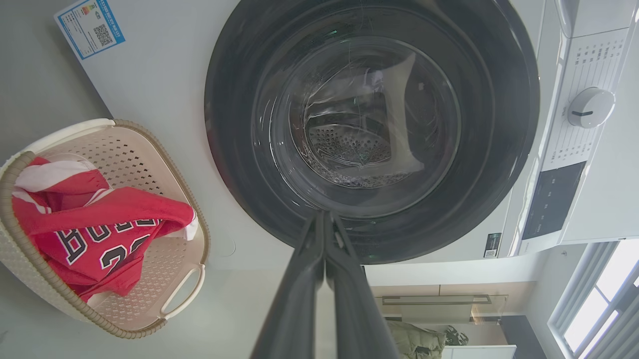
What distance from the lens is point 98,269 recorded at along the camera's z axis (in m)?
0.279

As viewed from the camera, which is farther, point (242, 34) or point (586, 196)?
point (586, 196)

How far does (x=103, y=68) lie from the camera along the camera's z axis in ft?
1.202

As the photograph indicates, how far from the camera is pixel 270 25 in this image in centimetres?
29.1

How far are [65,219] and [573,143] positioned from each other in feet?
2.314

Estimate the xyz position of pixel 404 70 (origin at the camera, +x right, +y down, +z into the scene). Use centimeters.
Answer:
(11.7, -17.1, 33.9)

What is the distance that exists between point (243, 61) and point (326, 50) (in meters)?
0.110

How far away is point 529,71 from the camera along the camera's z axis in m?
0.292

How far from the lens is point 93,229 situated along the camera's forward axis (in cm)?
27.2

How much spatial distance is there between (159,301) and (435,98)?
1.650 feet

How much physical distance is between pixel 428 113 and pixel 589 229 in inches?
19.07

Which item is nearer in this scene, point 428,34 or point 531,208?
point 428,34

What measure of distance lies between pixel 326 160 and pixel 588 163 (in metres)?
0.460

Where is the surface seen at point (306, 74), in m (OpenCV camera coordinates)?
(-0.021, -0.170, 0.348)

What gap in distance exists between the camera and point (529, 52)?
28.3 centimetres

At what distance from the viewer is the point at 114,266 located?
29.5 cm

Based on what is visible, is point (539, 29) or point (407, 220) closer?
point (539, 29)

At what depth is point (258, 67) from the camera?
0.319 metres

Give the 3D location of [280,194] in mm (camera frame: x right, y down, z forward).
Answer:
(-70, 5, 422)

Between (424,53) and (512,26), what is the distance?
0.099 meters

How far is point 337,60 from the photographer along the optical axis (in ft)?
1.109
